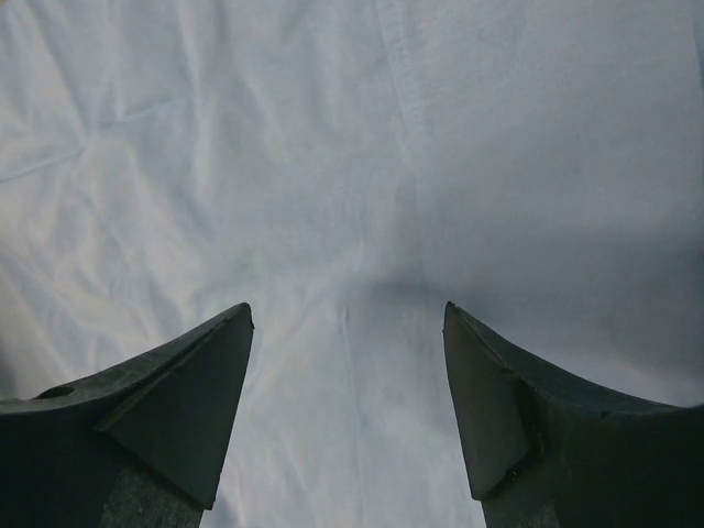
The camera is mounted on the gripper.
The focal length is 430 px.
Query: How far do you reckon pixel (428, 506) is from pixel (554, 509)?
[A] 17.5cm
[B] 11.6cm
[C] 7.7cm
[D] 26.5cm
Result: [A] 17.5cm
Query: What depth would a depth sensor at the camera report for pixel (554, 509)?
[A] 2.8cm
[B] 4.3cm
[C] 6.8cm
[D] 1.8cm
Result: [C] 6.8cm
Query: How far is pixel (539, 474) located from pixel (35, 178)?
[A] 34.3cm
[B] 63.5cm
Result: [A] 34.3cm
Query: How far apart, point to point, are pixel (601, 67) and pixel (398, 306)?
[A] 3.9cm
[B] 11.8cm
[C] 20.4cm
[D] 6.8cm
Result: [B] 11.8cm
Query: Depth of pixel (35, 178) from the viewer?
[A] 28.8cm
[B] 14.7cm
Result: [A] 28.8cm
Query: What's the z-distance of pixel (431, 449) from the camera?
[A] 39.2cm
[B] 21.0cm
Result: [B] 21.0cm
